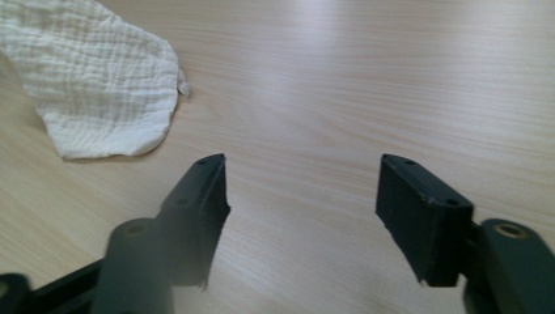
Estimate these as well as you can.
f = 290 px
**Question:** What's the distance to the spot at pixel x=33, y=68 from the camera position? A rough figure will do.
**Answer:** around 23 cm

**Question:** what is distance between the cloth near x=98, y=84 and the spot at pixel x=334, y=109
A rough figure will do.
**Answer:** around 20 cm

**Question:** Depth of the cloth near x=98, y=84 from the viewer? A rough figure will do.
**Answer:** around 24 cm

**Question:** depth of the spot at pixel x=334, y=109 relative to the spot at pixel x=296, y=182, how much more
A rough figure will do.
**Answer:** around 4 cm

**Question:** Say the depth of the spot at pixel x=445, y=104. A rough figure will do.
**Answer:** around 20 cm

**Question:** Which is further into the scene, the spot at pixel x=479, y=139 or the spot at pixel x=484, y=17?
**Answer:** the spot at pixel x=484, y=17

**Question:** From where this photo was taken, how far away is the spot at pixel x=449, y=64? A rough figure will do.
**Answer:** around 23 cm

